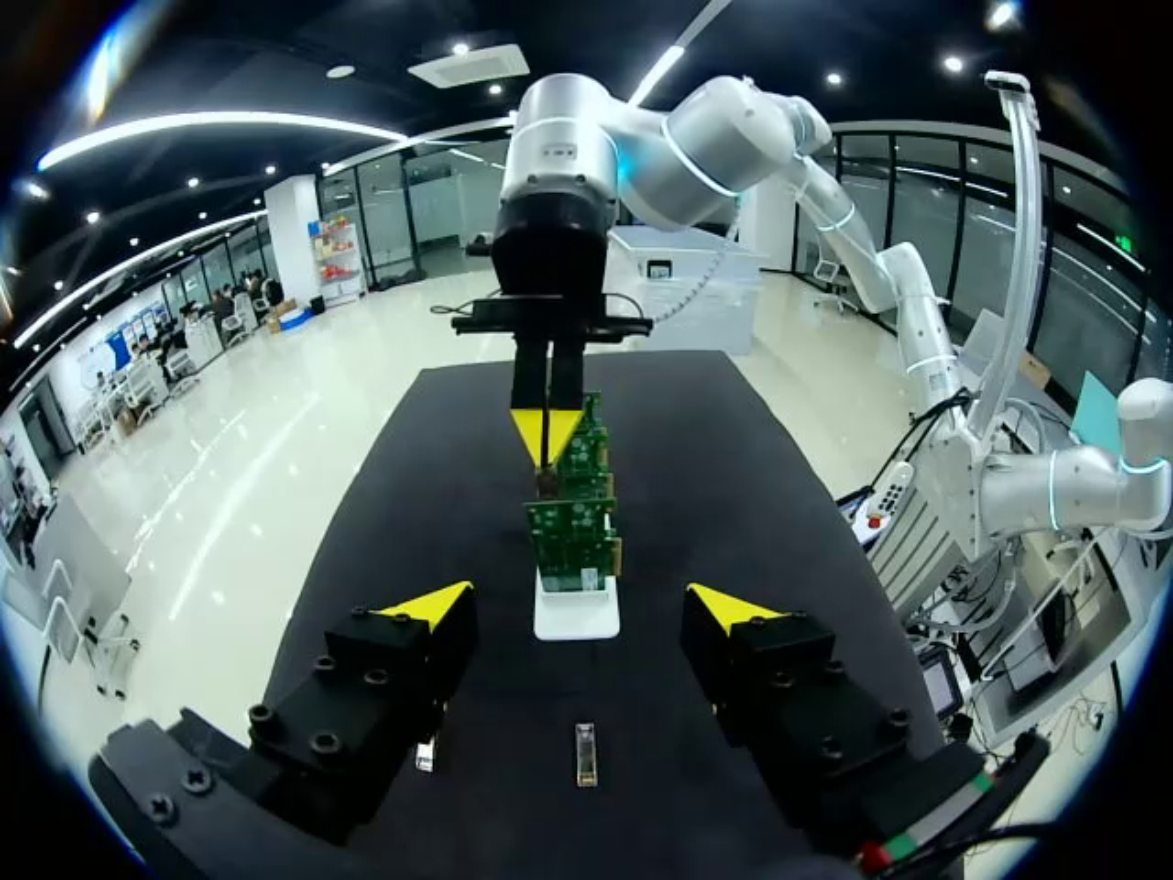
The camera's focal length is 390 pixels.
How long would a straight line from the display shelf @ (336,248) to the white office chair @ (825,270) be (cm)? They're about 687.2 cm apart.
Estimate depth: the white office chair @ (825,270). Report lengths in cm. I'd say 383.4 cm.
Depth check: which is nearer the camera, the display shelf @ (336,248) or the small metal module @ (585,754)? The small metal module is in front.
